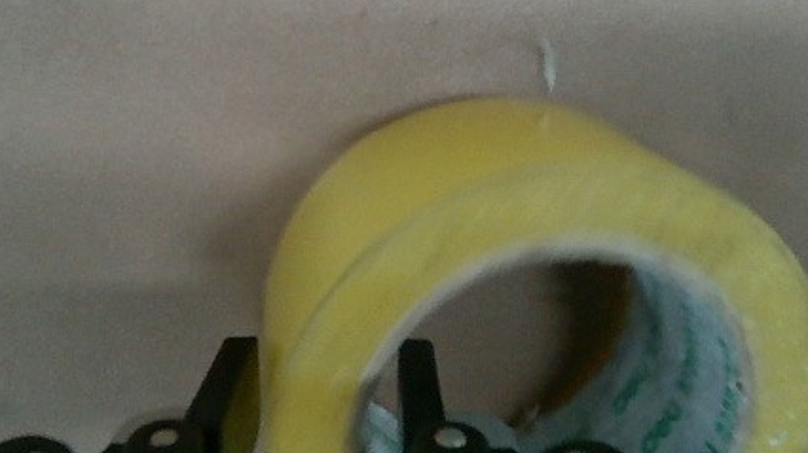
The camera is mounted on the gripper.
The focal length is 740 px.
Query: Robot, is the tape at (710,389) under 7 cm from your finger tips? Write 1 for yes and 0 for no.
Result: 0
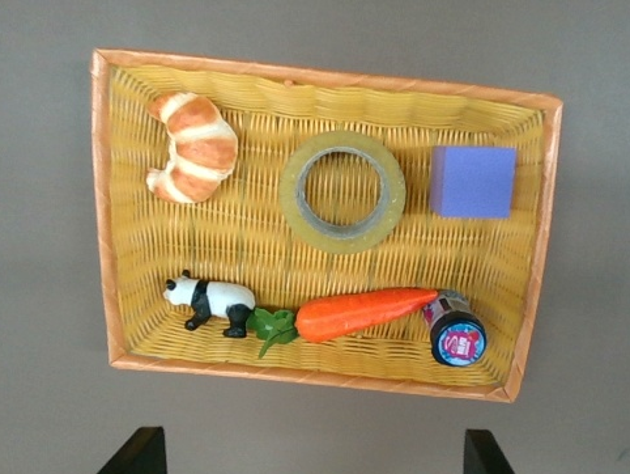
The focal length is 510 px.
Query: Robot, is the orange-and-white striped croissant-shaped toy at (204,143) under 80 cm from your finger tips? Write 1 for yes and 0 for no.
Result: 1
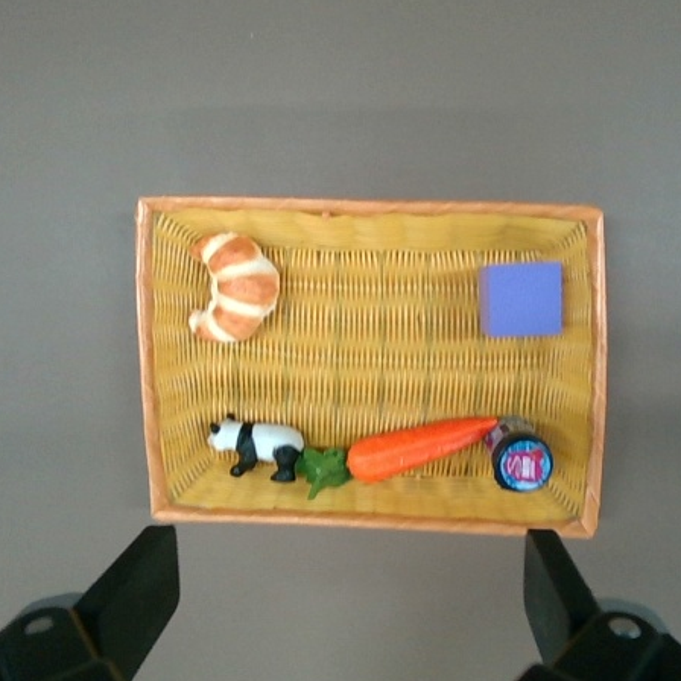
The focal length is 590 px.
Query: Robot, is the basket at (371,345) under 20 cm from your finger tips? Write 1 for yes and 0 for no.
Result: 0
